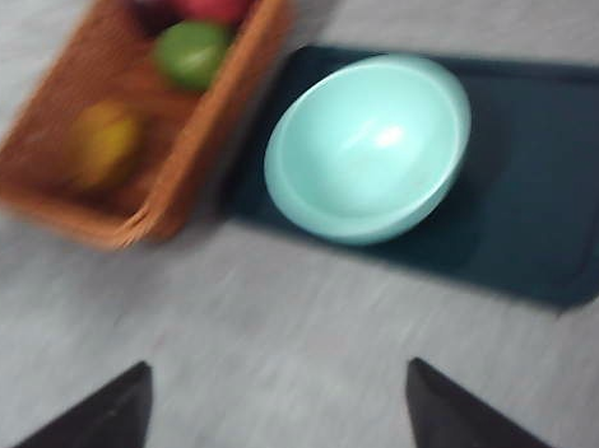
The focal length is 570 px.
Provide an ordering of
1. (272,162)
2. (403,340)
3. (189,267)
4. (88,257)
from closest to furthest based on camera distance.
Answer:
(403,340)
(272,162)
(189,267)
(88,257)

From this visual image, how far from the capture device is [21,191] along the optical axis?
47.5 cm

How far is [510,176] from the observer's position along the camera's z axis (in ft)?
1.23

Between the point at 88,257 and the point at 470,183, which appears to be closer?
the point at 470,183

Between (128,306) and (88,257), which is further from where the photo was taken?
(88,257)

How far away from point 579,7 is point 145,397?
41.9 cm

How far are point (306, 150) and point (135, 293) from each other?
17.3cm

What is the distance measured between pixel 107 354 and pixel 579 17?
0.41 meters

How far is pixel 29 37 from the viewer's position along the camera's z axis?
657 millimetres

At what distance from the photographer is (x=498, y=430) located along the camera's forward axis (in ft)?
0.29

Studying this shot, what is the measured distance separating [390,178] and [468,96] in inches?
3.20

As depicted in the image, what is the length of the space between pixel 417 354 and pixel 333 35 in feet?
0.92

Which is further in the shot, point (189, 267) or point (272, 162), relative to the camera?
point (189, 267)

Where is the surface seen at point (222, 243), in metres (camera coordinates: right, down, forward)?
(-0.058, 0.015, 0.433)

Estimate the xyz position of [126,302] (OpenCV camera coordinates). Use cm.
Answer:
(-13.4, 6.1, 43.9)

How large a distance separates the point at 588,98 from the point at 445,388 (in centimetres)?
33.5

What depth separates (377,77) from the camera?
386mm

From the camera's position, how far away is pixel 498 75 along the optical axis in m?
0.41

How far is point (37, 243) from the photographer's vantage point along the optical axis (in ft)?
1.65

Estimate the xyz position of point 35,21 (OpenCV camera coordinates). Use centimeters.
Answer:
(-30.8, -23.7, 66.9)

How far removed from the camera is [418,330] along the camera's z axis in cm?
35.2

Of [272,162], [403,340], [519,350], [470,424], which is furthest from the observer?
[272,162]

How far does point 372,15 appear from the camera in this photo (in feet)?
1.58
